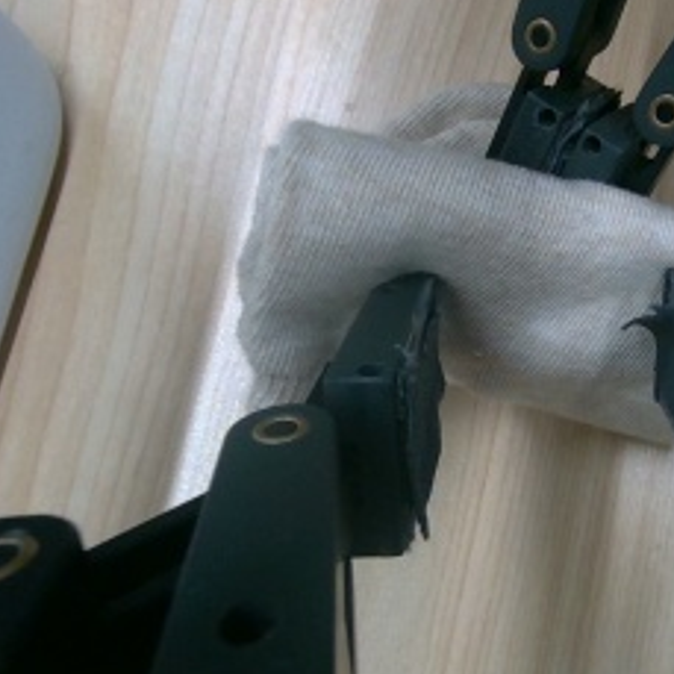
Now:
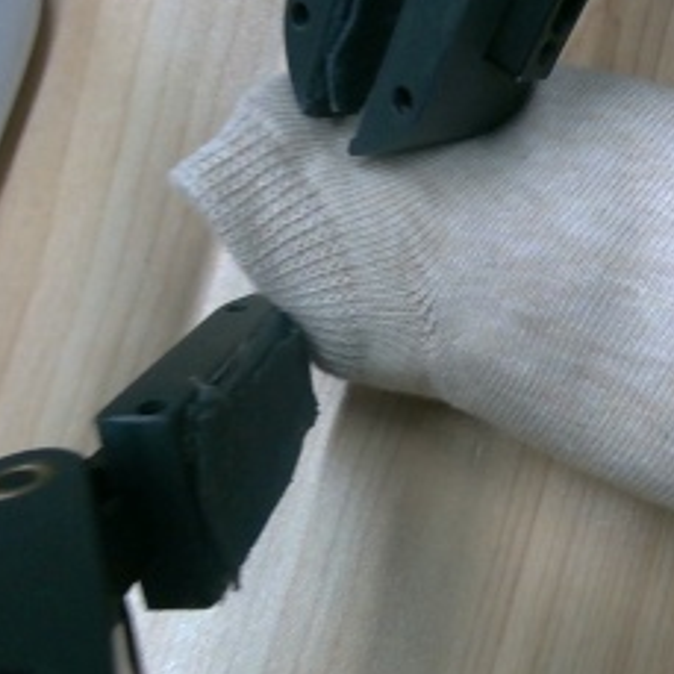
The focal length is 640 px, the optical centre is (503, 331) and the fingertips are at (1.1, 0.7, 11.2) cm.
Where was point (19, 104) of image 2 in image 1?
[48, 204]
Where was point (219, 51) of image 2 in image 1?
[209, 152]
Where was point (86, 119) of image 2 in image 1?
[103, 212]
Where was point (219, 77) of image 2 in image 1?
[210, 174]
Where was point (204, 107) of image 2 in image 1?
[200, 197]
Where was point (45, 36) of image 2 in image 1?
[66, 147]
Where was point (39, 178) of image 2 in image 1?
[67, 261]
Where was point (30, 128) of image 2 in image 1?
[56, 222]
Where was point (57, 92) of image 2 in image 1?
[77, 192]
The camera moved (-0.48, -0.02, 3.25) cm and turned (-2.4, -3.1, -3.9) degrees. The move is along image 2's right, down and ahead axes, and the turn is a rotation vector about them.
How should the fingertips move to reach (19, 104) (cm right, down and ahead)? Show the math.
In image 1: (48, 204)
Lens distortion: small
Without the rotation = (48, 204) rotated by (2.4, 3.1, 3.9) degrees = (104, 152)
Disparity in x = 104 - 19 = 85 px
Pixels from centre = 104 - 503 = -399 px
Depth = (focal length × move right - pixels from centre × move ahead) / disparity = (640 × (-0.48) - (-399) × 3.25) / 85 = (-307.2 - (-1296.75)) / 85 = 989.55 / 85 = 11.6 cm
Right of the camera ≈ -8.9 cm
Down from the camera ≈ -4.2 cm
From the fingertips = (right, down, depth) - fingertips = (-8.9, -4.2, 11.6) - (1.1, 0.7, 11.2) = (-10.0, -4.9, 0.4) cm
Between the fingers? no
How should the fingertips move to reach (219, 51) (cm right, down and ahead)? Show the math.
In image 1: (209, 152)
Lens distortion: small
Without the rotation = (209, 152) rotated by (2.4, 3.1, 3.9) degrees = (260, 109)
Disparity in y = 109 - 51 = 58 px
Pixels from centre = 109 - 331 = -222 px
Depth = (focal length × move down - pixels from centre × move ahead) / disparity = (640 × (-0.02) - (-222) × 3.25) / 58 = (-12.8 - (-721.5)) / 58 = 708.7 / 58 = 12.2 cm
Right of the camera = (x - centre x) × depth / focal length = (219 - 503) × 12.2 / 640 = -5.4 cm
Down from the camera = (y - centre y) × depth / focal length = (51 - 331) × 12.2 / 640 = -5.3 cm
From the fingertips = (right, down, depth) - fingertips = (-5.4, -5.3, 12.2) - (1.1, 0.7, 11.2) = (-6.5, -6.0, 1.0) cm
Between the fingers? no
